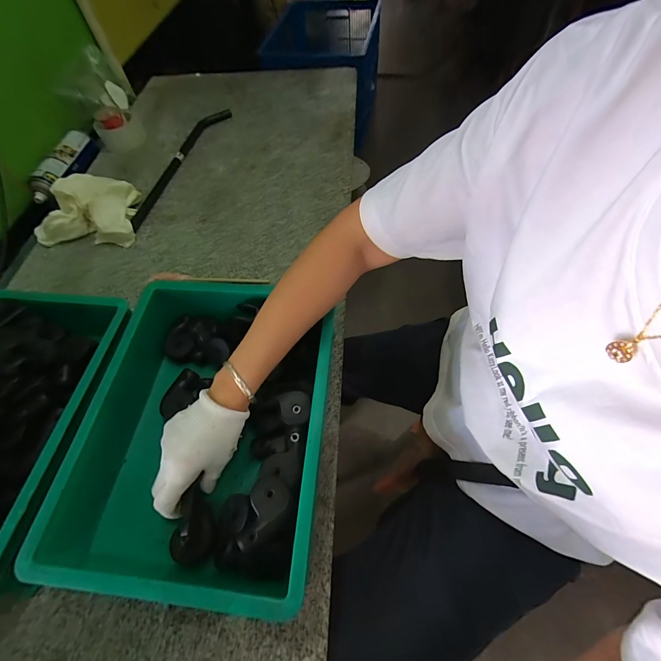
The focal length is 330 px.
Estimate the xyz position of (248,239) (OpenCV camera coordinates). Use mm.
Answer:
(-150, -164, 606)

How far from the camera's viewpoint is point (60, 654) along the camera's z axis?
322 mm

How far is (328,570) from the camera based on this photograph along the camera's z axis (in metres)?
0.35

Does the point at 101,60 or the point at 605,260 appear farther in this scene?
the point at 101,60

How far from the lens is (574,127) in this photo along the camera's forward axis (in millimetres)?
213

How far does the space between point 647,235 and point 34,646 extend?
0.62m

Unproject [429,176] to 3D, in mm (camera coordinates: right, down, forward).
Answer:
(86, -134, 293)

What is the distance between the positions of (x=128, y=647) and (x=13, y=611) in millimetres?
134

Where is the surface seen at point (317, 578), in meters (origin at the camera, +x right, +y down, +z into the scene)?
(-0.014, 0.261, 0.348)

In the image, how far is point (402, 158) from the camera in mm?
1871

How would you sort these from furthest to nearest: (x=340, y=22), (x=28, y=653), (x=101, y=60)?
(x=340, y=22) > (x=101, y=60) > (x=28, y=653)

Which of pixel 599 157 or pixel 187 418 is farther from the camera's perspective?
pixel 187 418

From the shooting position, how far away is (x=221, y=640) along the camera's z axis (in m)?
0.32

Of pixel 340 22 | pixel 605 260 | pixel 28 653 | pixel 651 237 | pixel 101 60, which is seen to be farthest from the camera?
pixel 340 22

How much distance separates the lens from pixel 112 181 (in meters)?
0.64

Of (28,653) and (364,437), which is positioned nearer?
(28,653)

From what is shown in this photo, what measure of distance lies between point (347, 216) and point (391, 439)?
36.83 inches

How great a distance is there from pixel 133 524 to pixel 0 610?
0.485 ft

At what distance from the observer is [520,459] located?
33.8 cm

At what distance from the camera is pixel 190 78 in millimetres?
855

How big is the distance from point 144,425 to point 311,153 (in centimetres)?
62.1

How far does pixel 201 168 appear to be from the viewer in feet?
2.35

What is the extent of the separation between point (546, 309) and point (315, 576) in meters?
0.34
